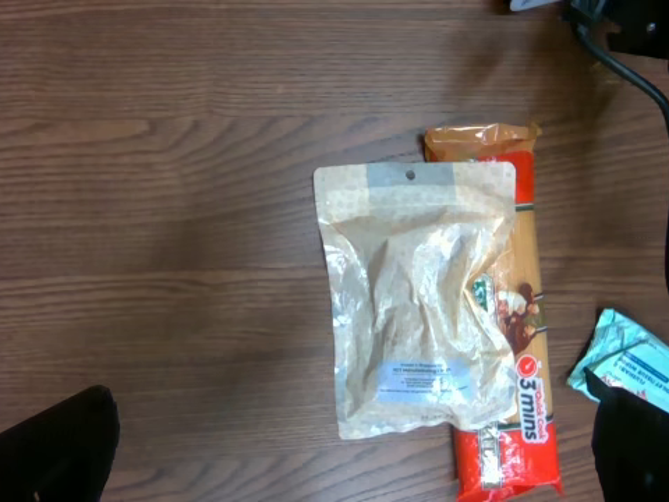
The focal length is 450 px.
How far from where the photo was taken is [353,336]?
38.5cm

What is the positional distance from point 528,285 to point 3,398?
17.04 inches

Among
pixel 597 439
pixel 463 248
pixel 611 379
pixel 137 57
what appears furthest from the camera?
pixel 611 379

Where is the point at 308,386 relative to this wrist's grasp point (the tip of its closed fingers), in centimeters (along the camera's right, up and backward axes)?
(-2.4, -8.2, -29.1)

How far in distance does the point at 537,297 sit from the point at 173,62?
1.163 ft

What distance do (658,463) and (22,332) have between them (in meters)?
0.423

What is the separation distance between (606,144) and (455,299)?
21.6 cm

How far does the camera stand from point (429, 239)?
13.48 inches

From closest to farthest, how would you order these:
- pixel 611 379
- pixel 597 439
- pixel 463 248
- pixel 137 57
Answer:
1. pixel 597 439
2. pixel 463 248
3. pixel 137 57
4. pixel 611 379

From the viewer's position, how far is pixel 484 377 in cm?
35.3

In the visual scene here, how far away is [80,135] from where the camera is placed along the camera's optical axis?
364 mm

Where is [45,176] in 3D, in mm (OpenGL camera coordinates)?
(-228, 59, -362)

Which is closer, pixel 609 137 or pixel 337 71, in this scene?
pixel 337 71

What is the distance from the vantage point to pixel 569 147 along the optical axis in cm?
40.1

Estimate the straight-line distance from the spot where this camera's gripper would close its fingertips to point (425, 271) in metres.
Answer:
0.260

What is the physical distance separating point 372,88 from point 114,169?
8.70 inches

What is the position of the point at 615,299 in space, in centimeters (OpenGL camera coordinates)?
(26.1, -4.5, -41.0)

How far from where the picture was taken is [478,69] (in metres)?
0.391

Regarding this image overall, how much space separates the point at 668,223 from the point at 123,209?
46.1 centimetres

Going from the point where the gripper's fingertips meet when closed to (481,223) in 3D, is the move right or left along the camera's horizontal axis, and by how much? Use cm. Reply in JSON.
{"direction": "right", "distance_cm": 10.7}

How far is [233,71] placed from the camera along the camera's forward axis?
37.2 cm

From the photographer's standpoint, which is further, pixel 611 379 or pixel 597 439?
pixel 611 379

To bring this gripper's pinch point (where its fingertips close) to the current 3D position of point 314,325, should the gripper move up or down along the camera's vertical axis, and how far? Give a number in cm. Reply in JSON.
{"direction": "down", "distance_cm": 2.9}

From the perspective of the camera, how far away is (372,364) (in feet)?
1.228

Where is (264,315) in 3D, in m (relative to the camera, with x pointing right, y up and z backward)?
(-0.059, -0.054, -0.381)

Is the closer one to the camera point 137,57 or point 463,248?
point 463,248

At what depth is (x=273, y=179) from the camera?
0.378 metres
